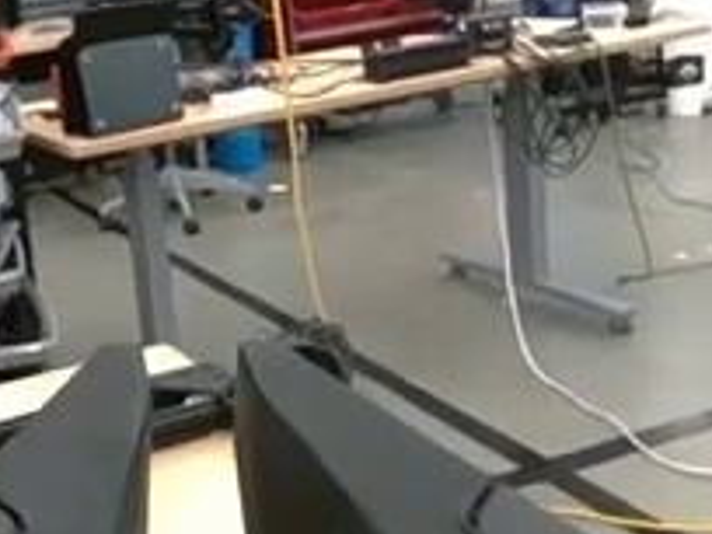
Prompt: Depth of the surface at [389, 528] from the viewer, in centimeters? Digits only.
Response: 7.2

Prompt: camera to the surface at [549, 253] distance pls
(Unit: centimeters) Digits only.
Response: 386.9

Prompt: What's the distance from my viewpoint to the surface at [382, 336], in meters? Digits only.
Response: 3.403

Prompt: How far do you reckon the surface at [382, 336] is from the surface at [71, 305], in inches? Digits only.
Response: 38.4

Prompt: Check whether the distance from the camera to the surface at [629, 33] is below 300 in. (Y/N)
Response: Y.

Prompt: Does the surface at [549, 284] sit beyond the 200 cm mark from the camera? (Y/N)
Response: Y.

